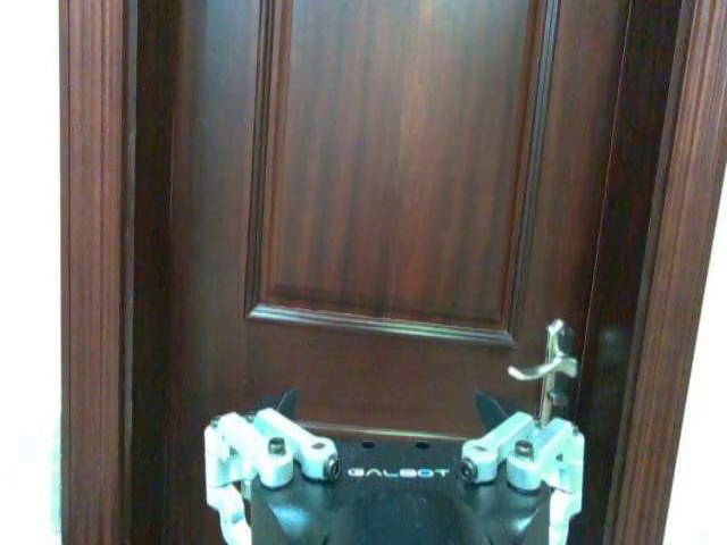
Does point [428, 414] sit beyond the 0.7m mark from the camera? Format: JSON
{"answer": false}
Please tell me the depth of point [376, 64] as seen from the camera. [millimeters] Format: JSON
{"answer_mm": 508}
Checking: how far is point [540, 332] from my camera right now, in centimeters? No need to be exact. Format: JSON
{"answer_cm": 55}
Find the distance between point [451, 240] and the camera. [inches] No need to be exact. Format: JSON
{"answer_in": 21}
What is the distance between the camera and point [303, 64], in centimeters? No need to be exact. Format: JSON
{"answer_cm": 50}
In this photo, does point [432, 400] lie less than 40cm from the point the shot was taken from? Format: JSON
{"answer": false}
